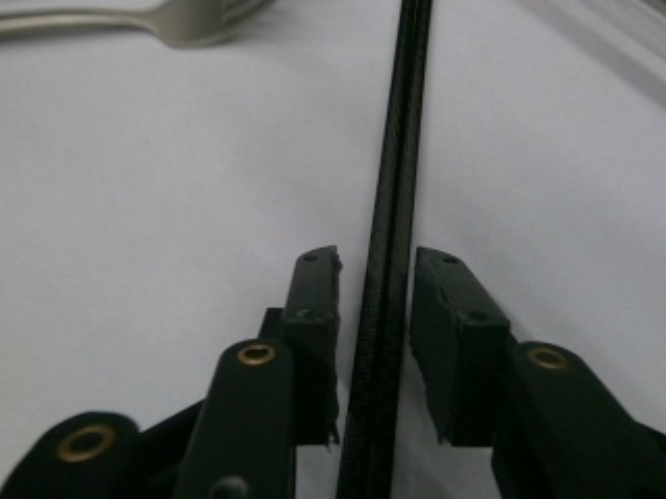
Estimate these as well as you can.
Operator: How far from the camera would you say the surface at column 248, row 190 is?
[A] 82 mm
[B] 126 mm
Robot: [B]
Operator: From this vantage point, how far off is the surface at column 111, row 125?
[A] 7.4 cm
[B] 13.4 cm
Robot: [B]
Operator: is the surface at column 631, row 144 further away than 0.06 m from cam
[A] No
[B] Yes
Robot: [B]
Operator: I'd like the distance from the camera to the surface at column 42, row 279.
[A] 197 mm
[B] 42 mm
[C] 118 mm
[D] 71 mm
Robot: [C]
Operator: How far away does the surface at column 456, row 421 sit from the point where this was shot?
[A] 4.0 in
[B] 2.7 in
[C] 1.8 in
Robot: [B]
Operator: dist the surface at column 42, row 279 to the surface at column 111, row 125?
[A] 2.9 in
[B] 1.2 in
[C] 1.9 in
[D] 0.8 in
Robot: [C]
